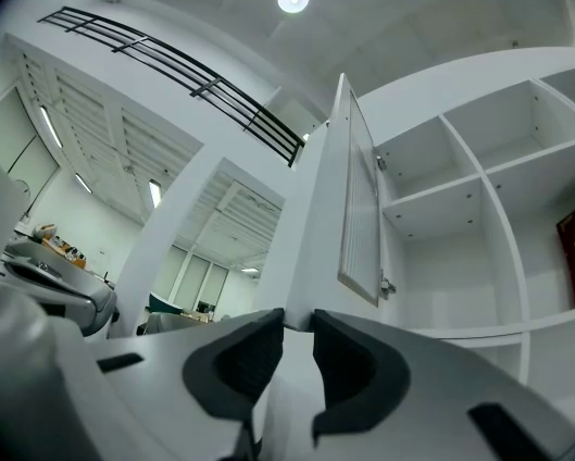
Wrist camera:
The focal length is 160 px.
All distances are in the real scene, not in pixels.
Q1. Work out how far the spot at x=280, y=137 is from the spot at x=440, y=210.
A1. 2.6 m

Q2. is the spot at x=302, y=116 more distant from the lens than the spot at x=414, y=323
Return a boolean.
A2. true

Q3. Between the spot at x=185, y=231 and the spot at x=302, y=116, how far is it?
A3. 4.2 m

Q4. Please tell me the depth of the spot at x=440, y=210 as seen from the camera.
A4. 0.3 m

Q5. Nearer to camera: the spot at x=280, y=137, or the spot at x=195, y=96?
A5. the spot at x=195, y=96

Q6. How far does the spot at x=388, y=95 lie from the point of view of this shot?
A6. 1.2 m

